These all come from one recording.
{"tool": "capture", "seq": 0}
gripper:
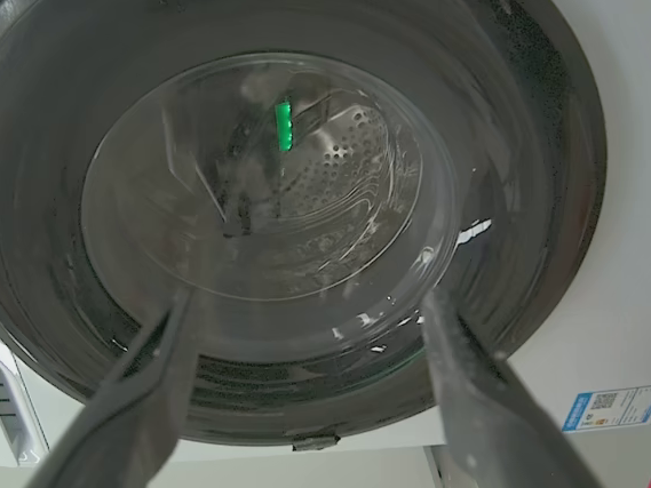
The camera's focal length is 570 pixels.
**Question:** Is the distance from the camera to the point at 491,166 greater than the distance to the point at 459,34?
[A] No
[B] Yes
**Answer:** B

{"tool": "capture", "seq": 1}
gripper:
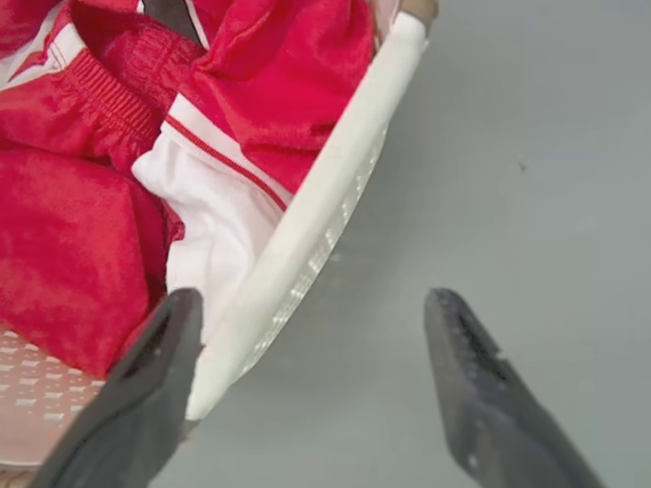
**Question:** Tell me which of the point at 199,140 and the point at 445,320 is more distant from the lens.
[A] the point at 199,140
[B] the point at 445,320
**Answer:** A

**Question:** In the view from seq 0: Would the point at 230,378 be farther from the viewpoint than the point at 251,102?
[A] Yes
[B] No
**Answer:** A

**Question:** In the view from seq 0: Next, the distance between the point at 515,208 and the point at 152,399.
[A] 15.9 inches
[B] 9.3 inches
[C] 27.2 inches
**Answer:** A

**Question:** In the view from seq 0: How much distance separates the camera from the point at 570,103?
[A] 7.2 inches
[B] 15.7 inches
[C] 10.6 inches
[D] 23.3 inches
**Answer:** B

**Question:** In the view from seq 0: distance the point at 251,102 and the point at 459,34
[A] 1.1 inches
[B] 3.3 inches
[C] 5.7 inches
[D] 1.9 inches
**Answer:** C

